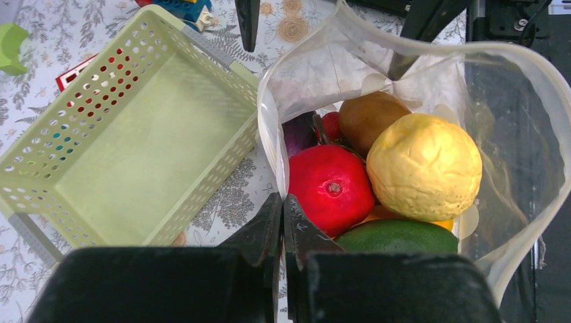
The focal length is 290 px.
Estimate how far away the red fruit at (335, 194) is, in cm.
20.4
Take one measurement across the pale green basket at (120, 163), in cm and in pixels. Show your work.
Actual size: about 29.5 cm
Edge pixels: (37, 251), (224, 53)
Size in the image = sqrt((224 - 37)^2 + (251 - 53)^2) = 272 px
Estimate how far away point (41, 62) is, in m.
0.460
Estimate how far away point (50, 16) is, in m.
0.475
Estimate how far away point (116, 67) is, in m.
0.373
